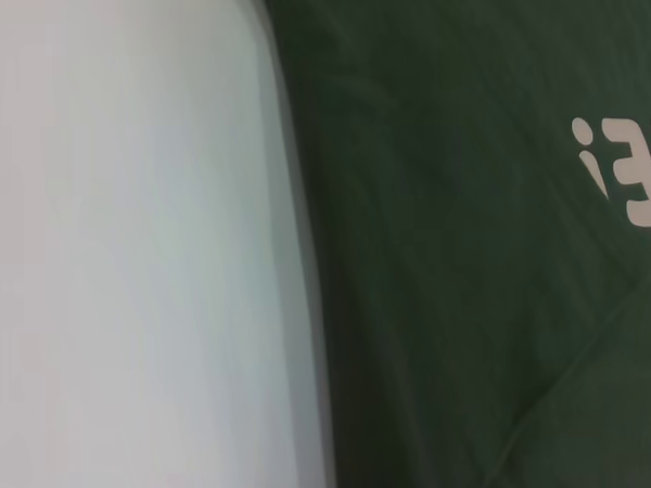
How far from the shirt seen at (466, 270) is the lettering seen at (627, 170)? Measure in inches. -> approx. 4.8 inches
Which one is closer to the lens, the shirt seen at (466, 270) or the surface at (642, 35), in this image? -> the shirt seen at (466, 270)
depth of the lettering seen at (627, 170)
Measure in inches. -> approx. 12.2 inches
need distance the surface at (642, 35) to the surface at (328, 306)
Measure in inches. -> approx. 9.9 inches
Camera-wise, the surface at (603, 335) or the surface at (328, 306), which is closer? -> the surface at (328, 306)
